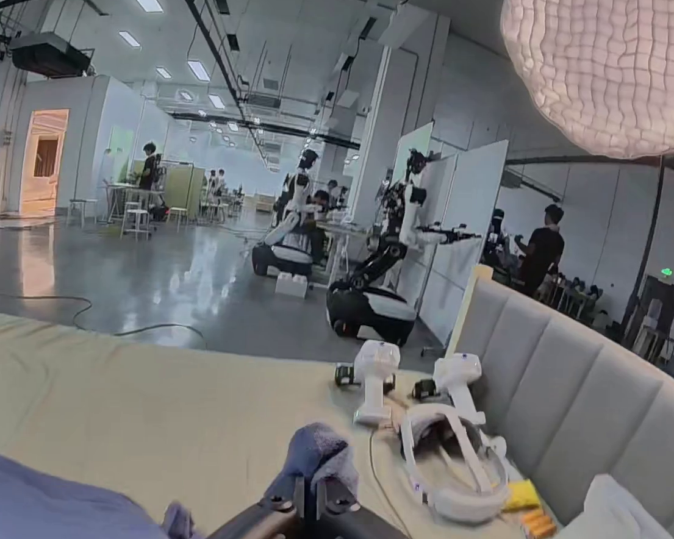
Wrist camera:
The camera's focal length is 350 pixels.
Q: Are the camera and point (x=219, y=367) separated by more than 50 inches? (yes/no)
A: No.
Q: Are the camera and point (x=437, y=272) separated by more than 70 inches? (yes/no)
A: Yes.
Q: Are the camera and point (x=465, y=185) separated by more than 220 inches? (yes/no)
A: No.
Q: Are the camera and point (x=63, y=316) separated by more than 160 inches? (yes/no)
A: No.
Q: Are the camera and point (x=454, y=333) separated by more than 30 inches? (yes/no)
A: Yes.
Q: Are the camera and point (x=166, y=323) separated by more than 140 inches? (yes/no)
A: No.
